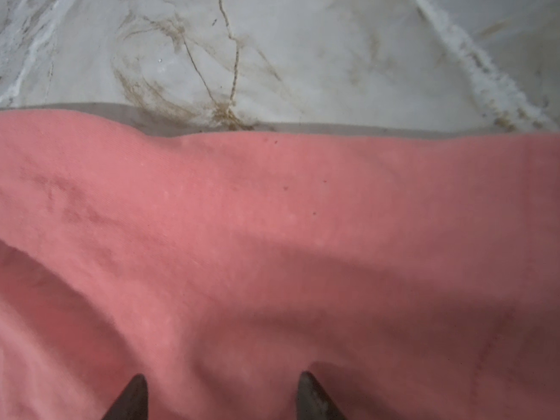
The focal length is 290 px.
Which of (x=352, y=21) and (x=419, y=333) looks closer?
(x=419, y=333)

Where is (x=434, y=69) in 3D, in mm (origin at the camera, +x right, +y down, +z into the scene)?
(56, -49, 125)

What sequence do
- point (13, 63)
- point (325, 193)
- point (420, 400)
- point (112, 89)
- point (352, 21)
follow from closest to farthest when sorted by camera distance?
point (420, 400) < point (325, 193) < point (352, 21) < point (112, 89) < point (13, 63)

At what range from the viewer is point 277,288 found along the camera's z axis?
4.23 inches

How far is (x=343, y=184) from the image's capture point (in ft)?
0.370

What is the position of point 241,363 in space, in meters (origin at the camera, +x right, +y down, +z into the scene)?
(-0.014, 0.052, 0.101)

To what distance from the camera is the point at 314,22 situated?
0.143m

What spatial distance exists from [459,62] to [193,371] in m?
0.147

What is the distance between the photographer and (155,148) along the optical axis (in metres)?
0.129

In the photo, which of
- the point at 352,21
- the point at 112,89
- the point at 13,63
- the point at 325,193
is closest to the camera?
the point at 325,193

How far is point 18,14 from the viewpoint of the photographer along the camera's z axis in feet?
0.682

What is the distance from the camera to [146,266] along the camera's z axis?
0.117 m

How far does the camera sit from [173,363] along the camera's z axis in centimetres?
10.4

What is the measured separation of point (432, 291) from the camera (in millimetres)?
99

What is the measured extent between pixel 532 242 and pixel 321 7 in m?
0.120

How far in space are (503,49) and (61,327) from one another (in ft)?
0.675

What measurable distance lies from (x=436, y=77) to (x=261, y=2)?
0.091m

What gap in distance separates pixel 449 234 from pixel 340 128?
53 millimetres

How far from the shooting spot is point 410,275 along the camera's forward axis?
4.00 inches

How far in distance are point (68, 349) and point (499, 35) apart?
0.678ft

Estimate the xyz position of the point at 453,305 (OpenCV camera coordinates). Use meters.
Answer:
(0.051, 0.027, 0.098)

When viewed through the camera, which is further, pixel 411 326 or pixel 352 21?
pixel 352 21

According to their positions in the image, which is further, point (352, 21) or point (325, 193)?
point (352, 21)
